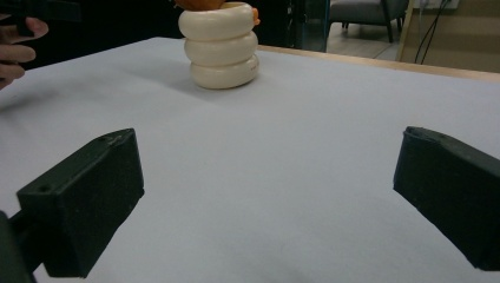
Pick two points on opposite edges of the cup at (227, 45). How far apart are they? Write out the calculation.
True size ≈ 9.7 cm
Edges: (186, 53), (256, 40)
Size in the image = √((256 - 186)² + (53 - 40)²) = 71 px
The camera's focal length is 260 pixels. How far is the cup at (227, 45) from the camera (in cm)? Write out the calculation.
Distance from the camera = focal length · true size / size in the image = 260 · 9.7 / 71 = 35.5 cm
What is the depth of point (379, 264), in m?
0.138
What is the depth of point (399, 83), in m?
0.330
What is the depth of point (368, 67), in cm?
38.5
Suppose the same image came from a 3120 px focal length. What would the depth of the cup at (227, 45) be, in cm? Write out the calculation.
Distance from the camera = focal length · true size / size in the image = 3120 · 9.7 / 71 = 426.3 cm
